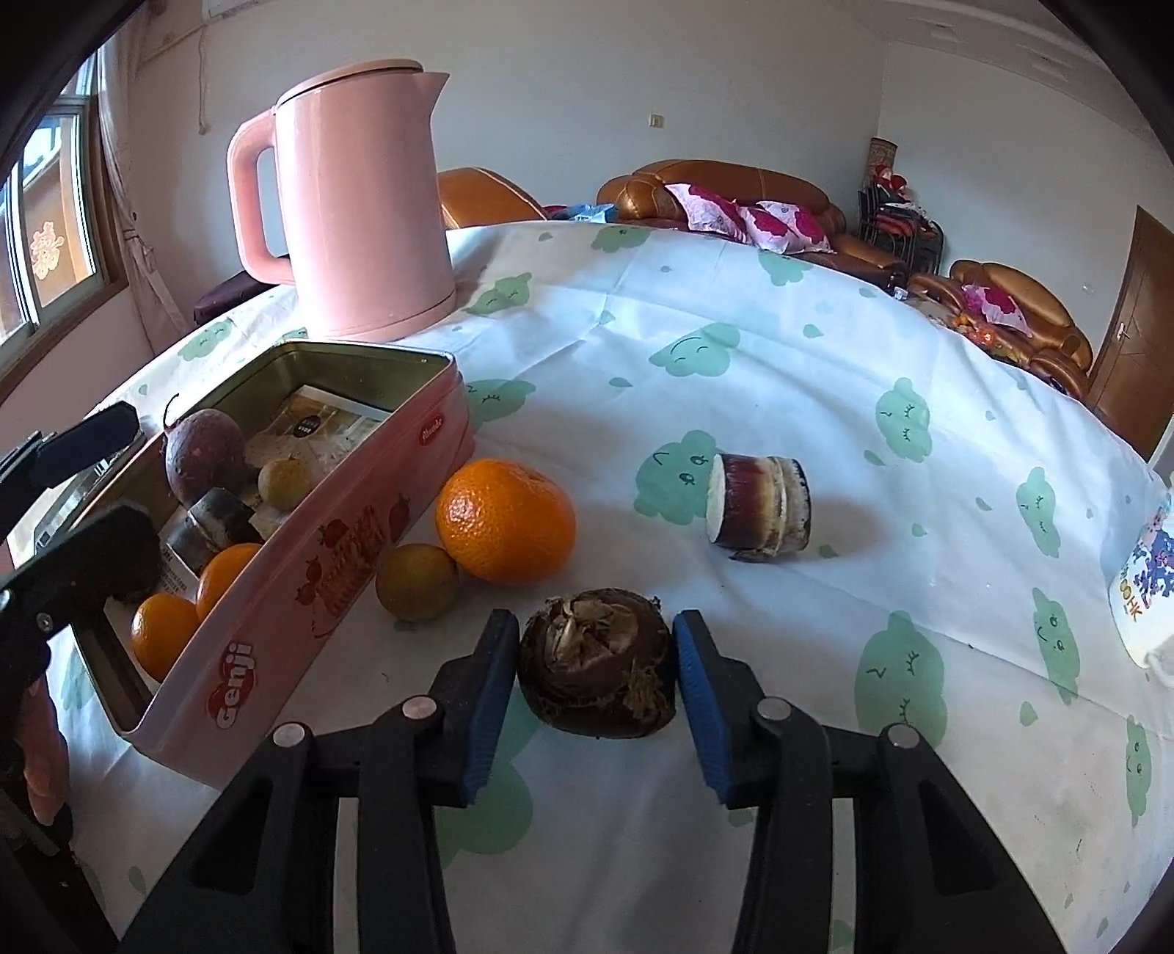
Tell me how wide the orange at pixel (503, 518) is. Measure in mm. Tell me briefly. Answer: Roughly 47 millimeters.
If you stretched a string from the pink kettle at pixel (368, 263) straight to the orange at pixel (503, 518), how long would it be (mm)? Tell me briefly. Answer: About 261 millimeters.
